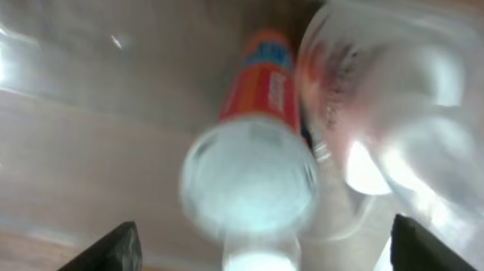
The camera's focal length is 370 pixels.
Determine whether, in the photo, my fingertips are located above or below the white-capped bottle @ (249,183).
Below.

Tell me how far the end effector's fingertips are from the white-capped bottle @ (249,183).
1.6 cm.

